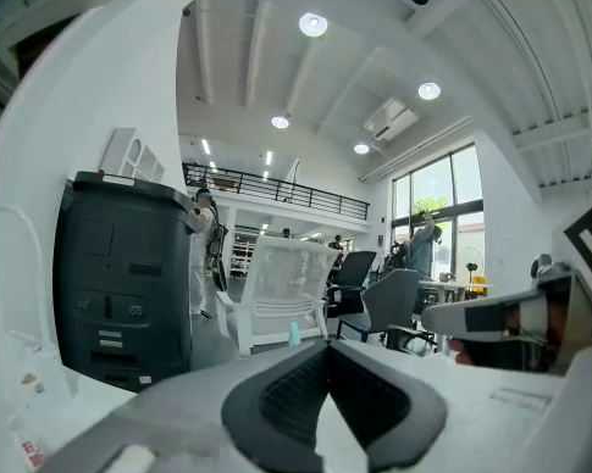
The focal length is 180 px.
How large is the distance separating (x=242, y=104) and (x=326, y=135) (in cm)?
293.6

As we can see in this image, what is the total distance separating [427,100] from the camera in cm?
325.6

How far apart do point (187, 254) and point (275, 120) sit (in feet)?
17.31

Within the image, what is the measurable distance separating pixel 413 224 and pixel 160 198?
5535mm

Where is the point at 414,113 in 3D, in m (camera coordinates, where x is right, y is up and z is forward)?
(2.827, 3.117, 3.547)

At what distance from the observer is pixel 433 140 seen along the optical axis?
367.7 cm

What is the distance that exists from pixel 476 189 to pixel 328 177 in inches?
172.36

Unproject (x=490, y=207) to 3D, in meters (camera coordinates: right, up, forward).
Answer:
(3.888, 0.648, 2.536)

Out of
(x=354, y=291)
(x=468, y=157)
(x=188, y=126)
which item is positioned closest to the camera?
(x=354, y=291)

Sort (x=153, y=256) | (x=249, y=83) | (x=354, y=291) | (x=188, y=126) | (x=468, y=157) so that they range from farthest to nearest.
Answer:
(x=188, y=126), (x=249, y=83), (x=468, y=157), (x=354, y=291), (x=153, y=256)

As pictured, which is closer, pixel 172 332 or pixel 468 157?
pixel 172 332

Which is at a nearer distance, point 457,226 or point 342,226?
point 457,226

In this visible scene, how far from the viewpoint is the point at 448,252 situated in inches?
143.28

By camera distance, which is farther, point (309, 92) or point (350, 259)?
point (309, 92)

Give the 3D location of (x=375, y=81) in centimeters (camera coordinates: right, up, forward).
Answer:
(175.2, 374.5, 339.5)

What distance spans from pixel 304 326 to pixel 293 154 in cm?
581.8

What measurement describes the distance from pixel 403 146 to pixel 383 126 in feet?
3.58

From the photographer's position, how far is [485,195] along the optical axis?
103.99 inches

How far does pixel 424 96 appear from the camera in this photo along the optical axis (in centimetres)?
287.3

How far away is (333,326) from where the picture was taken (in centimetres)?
144.9

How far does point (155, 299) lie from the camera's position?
1.958 ft

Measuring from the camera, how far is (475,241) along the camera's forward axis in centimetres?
298.1

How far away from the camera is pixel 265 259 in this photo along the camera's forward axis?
0.75 metres
